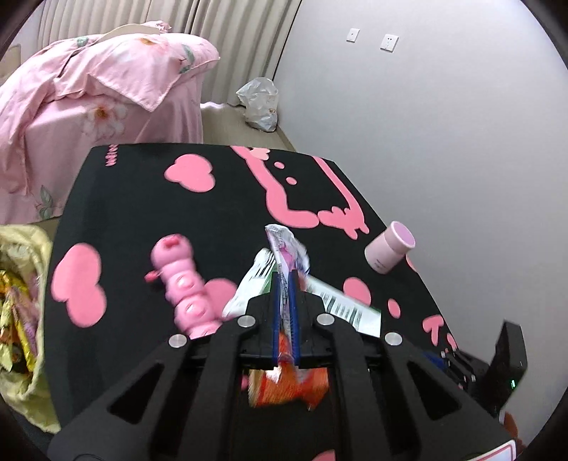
In this image, the depth of the spot at (x=247, y=411) is roughly 12.7 cm.
In this image, the depth of the spot at (x=383, y=69) is roughly 68.1 cm.
In this image, the depth of the spot at (x=298, y=217) is roughly 31.5 cm.
In this image, the depth of the spot at (x=318, y=92) is roughly 115.9 cm.
In this image, the depth of the spot at (x=375, y=278) is roughly 28.9 cm.
